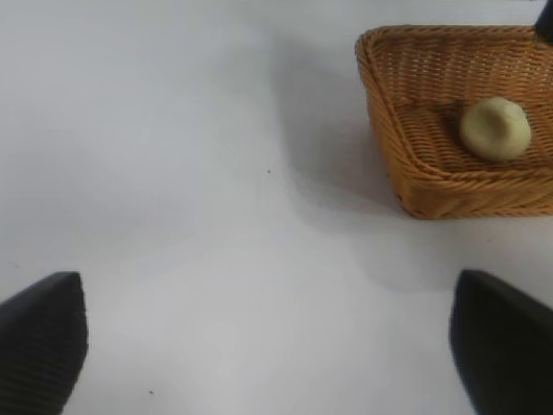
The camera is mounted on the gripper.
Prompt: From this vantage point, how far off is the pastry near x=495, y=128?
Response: 19.1 inches.

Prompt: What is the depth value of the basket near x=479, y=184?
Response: 14.5 inches.

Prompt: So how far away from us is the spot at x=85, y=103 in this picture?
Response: 20.8 inches.

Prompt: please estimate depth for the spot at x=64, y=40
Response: 23.2 inches.

